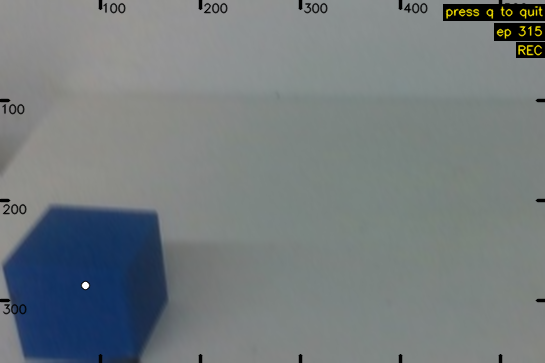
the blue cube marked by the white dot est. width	71 mm
